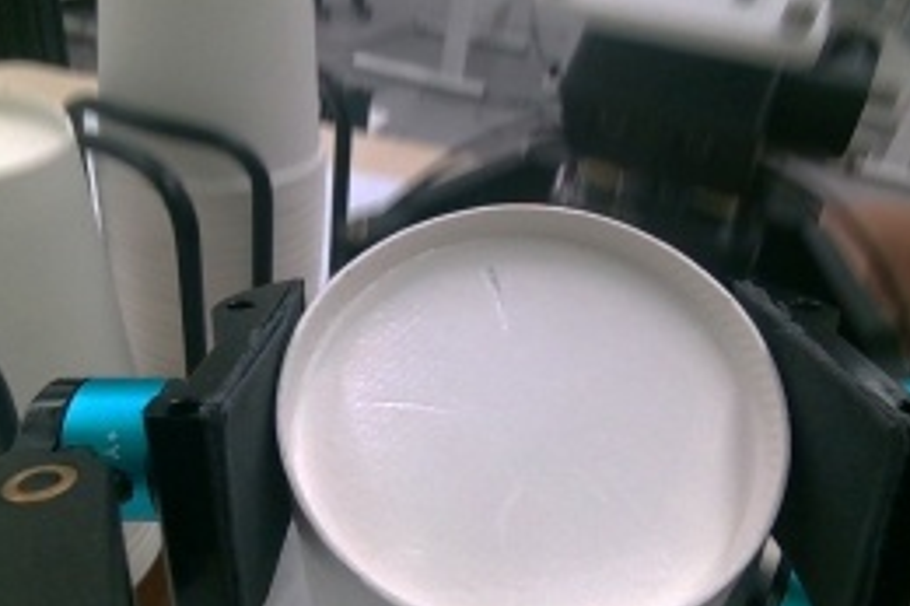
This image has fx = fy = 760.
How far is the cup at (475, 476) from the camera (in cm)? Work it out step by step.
Real size ≈ 5.4 cm
Endpoints: (288, 476), (785, 476)
Size in pixels = 785 − 288 = 497 px
Distance = focal length × real size ÷ size in pixels = 760 × 5.4 ÷ 497 = 8.3 cm
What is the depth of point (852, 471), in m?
0.079
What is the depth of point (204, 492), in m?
0.076
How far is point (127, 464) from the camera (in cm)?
8.2
